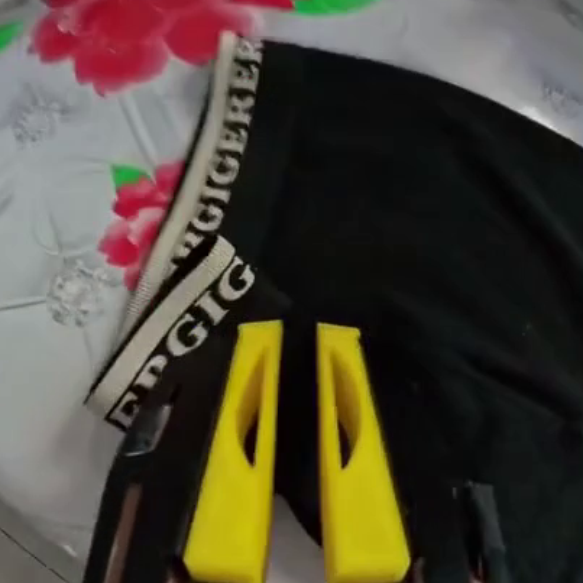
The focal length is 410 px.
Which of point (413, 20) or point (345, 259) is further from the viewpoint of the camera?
point (413, 20)

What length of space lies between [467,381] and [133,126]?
0.26 metres

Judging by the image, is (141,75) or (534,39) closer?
(141,75)

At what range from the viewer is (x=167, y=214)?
0.23m

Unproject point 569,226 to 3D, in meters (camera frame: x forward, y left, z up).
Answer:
(0.243, -0.192, 0.049)

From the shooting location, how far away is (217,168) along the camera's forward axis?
23.3 centimetres

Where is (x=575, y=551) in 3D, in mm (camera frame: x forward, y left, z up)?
(187, -182, -163)

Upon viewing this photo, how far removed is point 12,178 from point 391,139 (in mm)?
247

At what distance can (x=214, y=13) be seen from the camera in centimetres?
27.0

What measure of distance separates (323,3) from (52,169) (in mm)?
237

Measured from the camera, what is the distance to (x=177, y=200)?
0.23 metres

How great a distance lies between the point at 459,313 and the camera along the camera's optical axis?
220mm

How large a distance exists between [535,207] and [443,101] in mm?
96

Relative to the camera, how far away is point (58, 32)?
26.2cm

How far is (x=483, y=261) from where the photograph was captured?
0.23m

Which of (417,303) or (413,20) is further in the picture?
(413,20)

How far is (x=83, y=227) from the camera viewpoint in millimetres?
222

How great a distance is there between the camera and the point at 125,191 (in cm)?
23.1

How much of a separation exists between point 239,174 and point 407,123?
0.374 ft

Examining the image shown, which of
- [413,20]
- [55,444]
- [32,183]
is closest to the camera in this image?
[55,444]

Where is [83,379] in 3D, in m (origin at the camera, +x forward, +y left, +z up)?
(0.199, 0.112, -0.045)

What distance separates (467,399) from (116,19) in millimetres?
366

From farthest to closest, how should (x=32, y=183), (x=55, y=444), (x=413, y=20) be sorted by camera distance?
(x=413, y=20) → (x=32, y=183) → (x=55, y=444)
